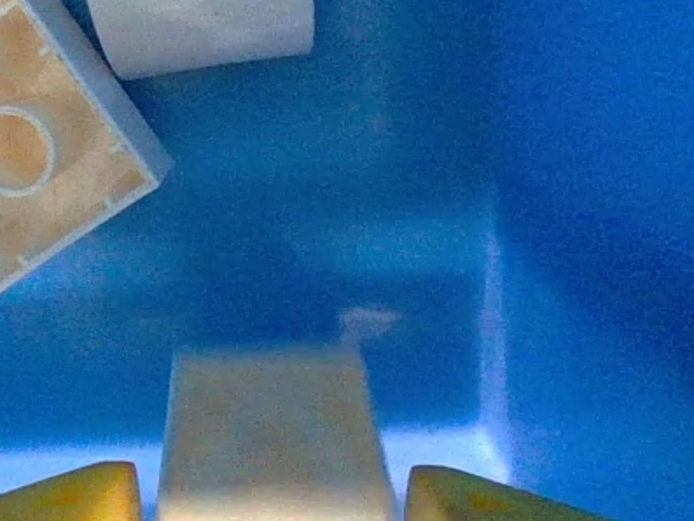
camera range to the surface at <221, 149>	11.9 cm.
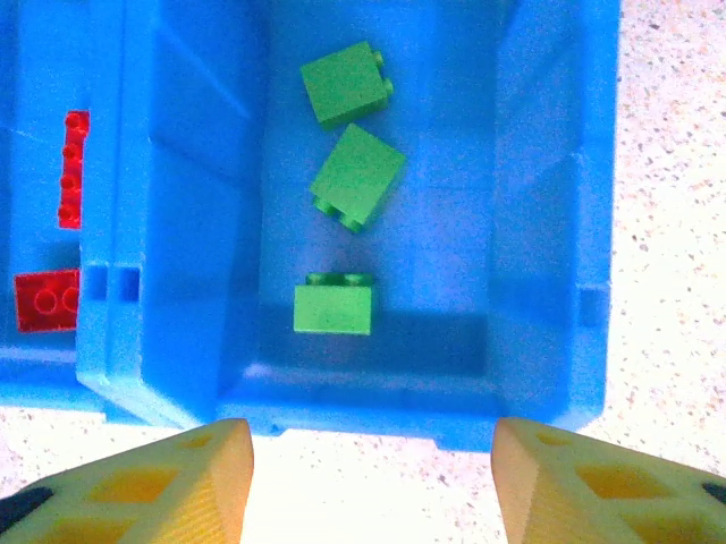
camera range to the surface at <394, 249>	24.1 cm.
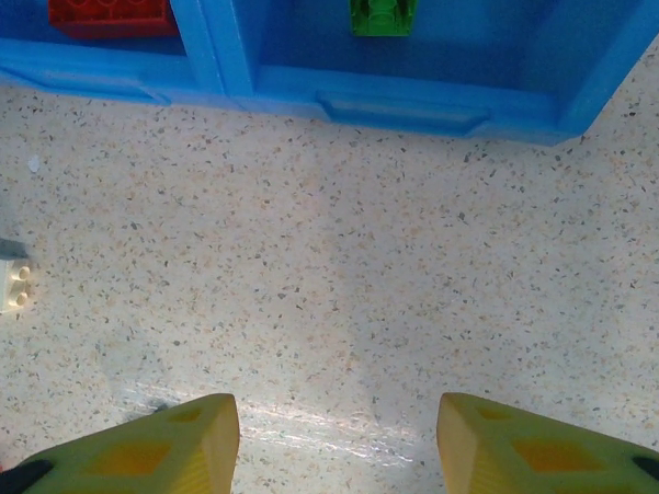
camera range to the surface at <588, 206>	22.9 cm.
